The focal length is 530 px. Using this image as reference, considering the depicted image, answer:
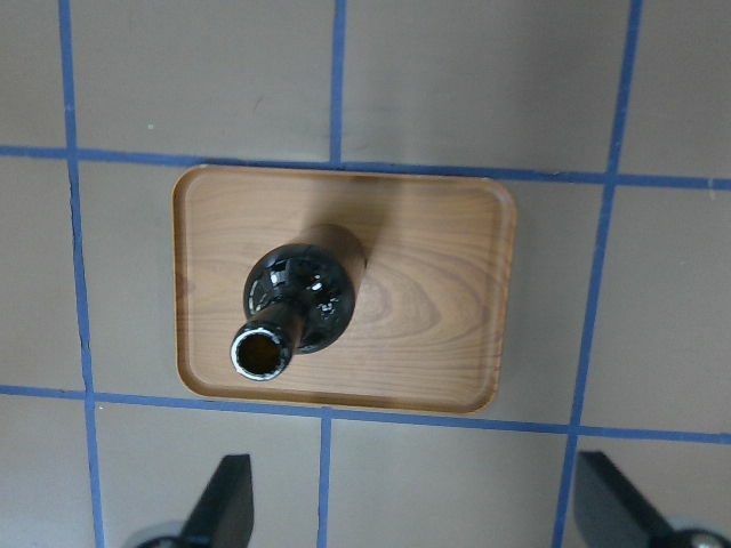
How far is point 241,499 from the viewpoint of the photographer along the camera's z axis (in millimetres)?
136

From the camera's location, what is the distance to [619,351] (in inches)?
19.46

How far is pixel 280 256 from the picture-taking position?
1.081ft

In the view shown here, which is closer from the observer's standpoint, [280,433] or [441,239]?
[441,239]

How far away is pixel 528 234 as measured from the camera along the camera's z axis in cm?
47.7

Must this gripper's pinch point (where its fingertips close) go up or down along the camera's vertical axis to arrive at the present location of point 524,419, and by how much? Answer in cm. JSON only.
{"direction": "down", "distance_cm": 8.4}

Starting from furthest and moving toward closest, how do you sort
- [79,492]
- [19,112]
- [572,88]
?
[79,492] > [19,112] > [572,88]

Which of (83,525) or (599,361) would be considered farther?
(83,525)

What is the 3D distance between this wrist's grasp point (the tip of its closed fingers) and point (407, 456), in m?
0.390

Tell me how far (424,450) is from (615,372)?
0.649 ft

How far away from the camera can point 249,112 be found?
1.535ft

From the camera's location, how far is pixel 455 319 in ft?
1.623

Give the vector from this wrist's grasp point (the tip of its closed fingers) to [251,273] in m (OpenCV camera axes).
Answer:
(-0.087, -0.058, 0.176)

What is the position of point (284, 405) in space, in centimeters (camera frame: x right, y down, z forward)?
(-8.5, 13.2, 52.5)

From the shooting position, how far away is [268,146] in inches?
18.63

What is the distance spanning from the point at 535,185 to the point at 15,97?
47.5 centimetres

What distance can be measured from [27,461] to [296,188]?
0.413 meters

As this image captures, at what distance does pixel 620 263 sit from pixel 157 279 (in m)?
0.431

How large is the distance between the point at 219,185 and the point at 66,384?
0.863 feet

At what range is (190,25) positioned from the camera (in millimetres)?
455

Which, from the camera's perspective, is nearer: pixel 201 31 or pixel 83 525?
pixel 201 31

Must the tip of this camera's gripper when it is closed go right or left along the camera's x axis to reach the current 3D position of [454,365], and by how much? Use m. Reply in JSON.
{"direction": "right", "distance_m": 0.068}

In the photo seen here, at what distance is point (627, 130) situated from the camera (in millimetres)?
453

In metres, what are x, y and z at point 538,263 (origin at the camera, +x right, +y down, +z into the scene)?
(0.153, -0.009, 0.481)

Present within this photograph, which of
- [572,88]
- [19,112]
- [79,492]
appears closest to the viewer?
[572,88]

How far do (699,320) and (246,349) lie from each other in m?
0.423

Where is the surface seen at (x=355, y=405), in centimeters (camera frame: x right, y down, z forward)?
(-1.5, 13.1, 52.0)
